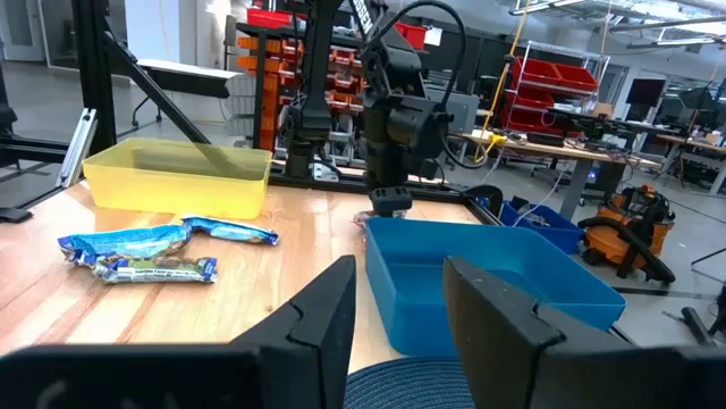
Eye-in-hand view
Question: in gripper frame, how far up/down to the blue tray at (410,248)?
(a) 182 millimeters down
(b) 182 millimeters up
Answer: a

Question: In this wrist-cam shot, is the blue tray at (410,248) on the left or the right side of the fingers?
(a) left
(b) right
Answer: b

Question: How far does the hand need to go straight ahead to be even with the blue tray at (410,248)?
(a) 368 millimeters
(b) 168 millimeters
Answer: a

